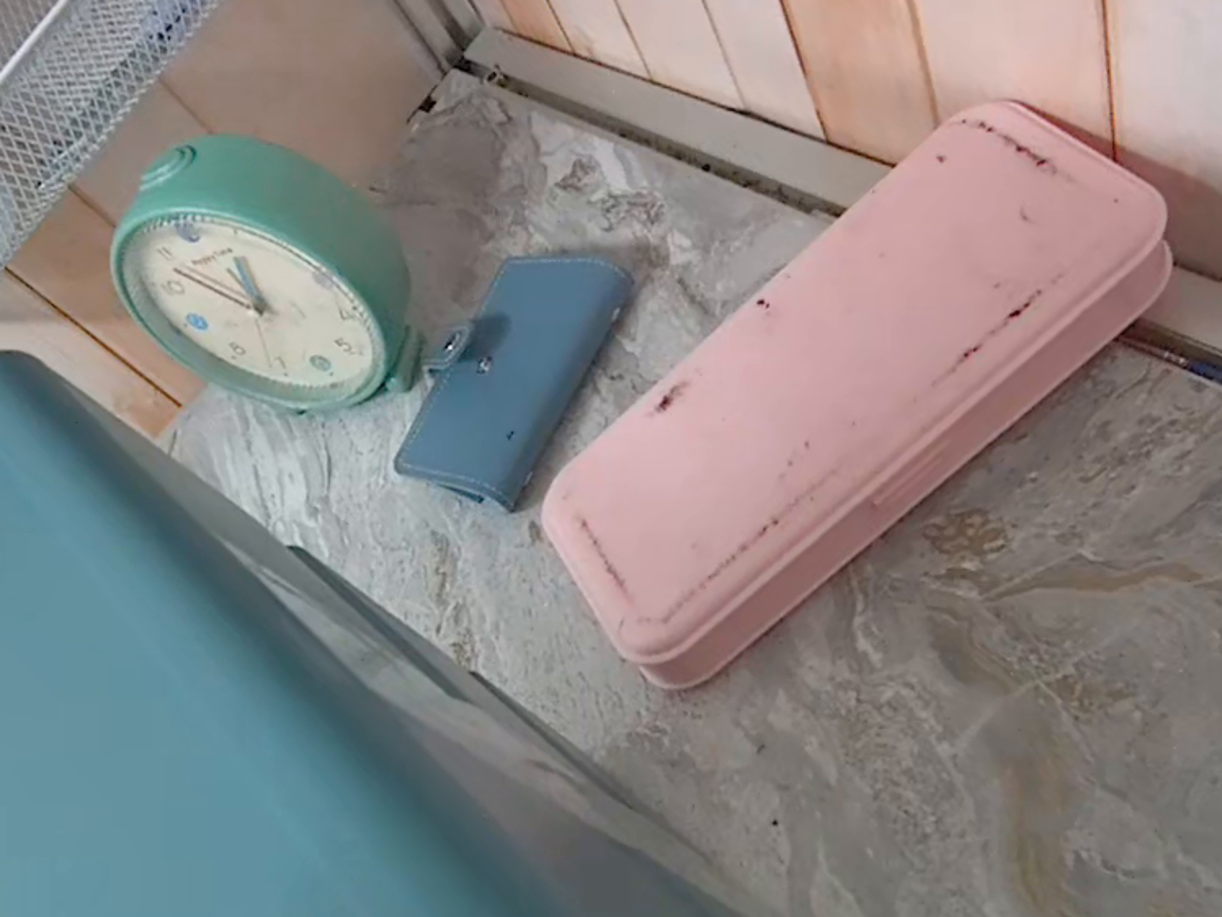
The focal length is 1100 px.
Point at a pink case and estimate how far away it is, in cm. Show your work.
Position in the image: (865, 368)
Edge pixels: (589, 605), (1113, 160)
Size in the image = sqrt((1113 - 589)^2 + (605 - 160)^2) = 687 px
Physical size ≈ 20.8 cm
Distance = focal length * physical size / size in the image = 1100 * 20.8 / 687 = 33.3 cm
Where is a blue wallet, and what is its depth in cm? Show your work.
Position in the image: (513, 378)
Edge pixels: (446, 491), (574, 255)
Size in the image = sqrt((574 - 446)^2 + (491 - 255)^2) = 268 px
Physical size ≈ 11.0 cm
Distance = focal length * physical size / size in the image = 1100 * 11.0 / 268 = 45.1 cm
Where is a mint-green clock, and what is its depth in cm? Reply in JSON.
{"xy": [252, 293], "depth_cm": 47.4}
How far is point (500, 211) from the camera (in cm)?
53.2
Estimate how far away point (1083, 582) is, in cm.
31.3
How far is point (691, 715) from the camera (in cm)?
36.5
